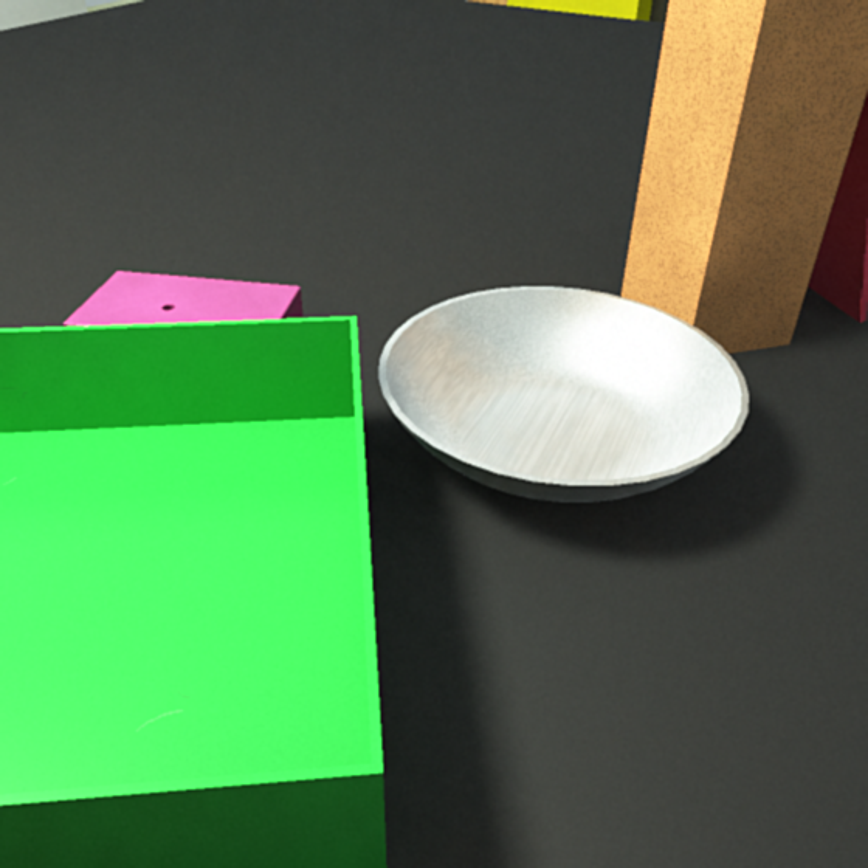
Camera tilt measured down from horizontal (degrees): 36
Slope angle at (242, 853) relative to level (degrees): 90
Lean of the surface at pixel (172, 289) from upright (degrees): 90
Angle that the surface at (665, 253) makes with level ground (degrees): 90
